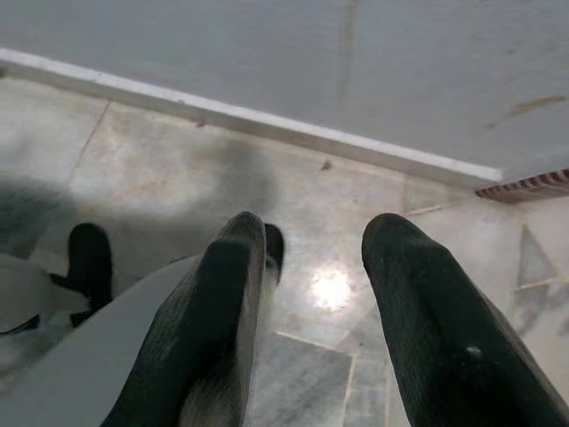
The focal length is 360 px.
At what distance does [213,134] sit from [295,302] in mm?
324

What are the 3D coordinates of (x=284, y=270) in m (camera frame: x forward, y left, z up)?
(0.619, -0.002, -0.103)

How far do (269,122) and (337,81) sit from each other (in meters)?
0.186

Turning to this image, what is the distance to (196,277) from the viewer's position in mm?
66

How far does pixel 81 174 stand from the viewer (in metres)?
0.639

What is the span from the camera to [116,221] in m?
0.633

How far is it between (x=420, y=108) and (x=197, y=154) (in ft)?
1.268

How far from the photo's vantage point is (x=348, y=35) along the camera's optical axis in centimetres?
30.1

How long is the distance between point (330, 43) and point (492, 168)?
34.8 cm

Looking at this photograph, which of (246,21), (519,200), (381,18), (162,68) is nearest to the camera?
(381,18)

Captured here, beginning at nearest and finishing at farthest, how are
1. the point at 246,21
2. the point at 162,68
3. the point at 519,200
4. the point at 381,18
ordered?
the point at 381,18
the point at 246,21
the point at 162,68
the point at 519,200

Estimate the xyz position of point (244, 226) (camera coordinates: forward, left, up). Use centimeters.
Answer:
(8.7, 1.0, -0.4)

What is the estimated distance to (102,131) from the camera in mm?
641

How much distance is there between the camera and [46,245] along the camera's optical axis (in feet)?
2.083

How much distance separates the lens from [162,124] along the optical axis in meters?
0.637

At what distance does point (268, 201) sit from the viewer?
2.052 ft

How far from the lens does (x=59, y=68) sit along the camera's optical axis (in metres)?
0.555

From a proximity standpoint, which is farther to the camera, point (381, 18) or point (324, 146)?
point (324, 146)

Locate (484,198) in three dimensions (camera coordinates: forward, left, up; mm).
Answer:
(614, -344, 21)

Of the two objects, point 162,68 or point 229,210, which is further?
point 229,210

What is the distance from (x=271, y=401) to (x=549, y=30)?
60.8cm

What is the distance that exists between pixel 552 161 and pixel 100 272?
27.15 inches
